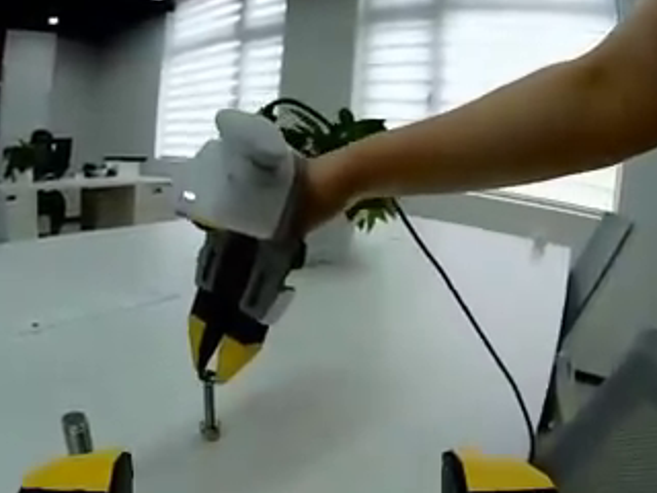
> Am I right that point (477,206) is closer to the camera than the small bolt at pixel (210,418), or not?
no
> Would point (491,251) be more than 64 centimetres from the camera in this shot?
yes
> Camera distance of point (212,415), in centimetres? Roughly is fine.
Roughly 34 centimetres.
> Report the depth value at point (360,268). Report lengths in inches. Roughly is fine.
That's 41 inches.
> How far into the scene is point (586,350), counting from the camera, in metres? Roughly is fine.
Roughly 1.87 metres from the viewpoint.
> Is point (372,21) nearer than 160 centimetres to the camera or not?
no
